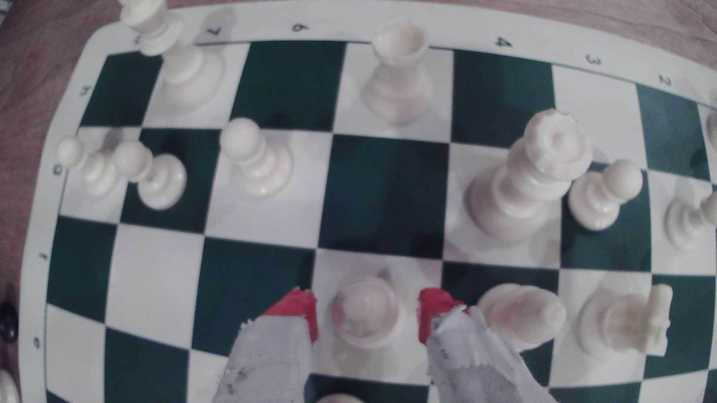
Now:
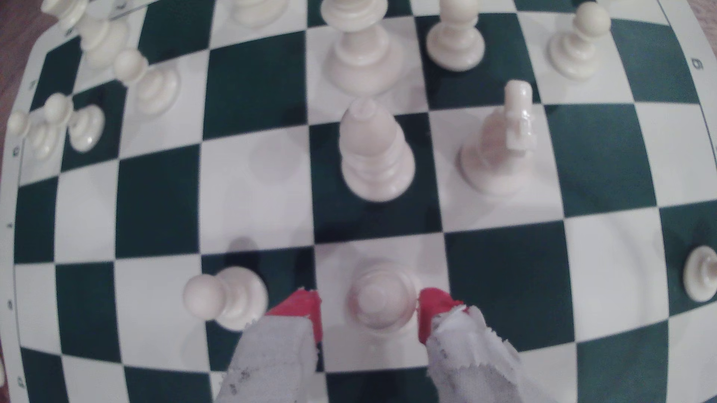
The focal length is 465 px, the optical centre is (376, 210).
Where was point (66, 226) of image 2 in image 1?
[124, 290]
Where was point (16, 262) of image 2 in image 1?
[49, 302]
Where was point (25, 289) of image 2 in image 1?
[60, 336]
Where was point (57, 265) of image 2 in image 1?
[109, 329]
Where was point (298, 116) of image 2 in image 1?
[433, 248]
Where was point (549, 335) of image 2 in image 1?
out of view
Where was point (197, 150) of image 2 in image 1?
[310, 257]
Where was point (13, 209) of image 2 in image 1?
[50, 239]
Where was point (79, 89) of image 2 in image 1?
[151, 123]
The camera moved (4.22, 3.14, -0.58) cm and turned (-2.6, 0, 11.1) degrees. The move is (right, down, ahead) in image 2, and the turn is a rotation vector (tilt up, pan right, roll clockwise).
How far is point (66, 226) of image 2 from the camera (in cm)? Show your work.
In image 1: (124, 290)
Lens distortion: too large to triangulate
Depth ~ 14.1 cm
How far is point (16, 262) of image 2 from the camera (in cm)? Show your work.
In image 1: (49, 302)
Lens distortion: too large to triangulate
Depth ~ 14.1 cm
